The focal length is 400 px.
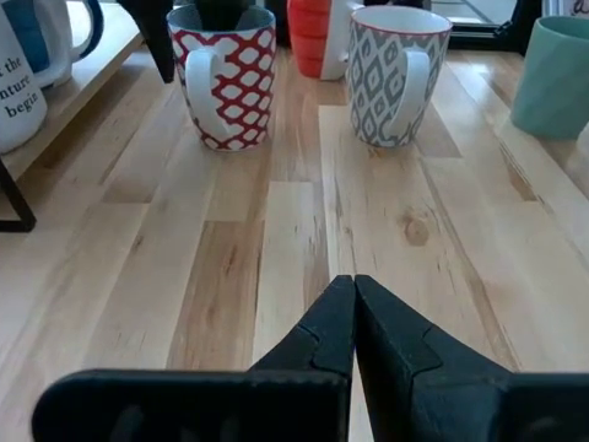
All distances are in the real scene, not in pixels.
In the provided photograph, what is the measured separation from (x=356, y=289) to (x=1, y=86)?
26.7 centimetres

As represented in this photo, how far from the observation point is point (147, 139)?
1.234 feet

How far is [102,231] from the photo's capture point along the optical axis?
0.28m

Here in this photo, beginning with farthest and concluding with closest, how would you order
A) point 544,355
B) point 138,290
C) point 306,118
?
point 306,118 → point 138,290 → point 544,355

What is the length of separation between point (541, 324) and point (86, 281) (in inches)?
10.78

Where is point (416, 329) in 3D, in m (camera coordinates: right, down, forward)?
(0.022, 0.020, 0.071)

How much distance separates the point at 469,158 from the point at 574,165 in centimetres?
9.9

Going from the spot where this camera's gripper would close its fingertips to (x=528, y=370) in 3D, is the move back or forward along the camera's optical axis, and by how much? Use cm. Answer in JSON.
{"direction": "forward", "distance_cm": 9.4}

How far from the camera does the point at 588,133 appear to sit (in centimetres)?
39.9

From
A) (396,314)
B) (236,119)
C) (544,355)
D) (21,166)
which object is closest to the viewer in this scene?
(396,314)

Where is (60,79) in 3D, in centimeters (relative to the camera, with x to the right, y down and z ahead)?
(-18.7, -11.4, 33.0)

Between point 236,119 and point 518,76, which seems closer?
point 236,119

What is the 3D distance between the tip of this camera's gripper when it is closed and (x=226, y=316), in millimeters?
138

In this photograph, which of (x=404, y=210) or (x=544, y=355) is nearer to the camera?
(x=544, y=355)

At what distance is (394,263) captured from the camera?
0.853 feet

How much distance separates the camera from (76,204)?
0.30 metres

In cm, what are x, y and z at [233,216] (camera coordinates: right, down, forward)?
(-4.4, -0.3, 29.5)

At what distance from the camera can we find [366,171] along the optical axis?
342 mm

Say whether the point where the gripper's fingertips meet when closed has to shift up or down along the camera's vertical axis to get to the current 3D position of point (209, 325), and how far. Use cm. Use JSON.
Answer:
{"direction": "down", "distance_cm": 3.8}

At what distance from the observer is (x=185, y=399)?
3.5 centimetres

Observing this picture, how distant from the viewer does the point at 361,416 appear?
186 millimetres

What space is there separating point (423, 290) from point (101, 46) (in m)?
0.41

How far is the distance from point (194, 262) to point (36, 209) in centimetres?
13.3

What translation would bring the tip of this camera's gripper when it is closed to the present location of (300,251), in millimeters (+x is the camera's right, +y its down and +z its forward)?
(-13, 0, 161)

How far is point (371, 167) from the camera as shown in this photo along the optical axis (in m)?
0.34

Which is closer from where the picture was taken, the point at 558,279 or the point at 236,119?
the point at 558,279

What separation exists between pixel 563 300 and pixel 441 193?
4.70 inches
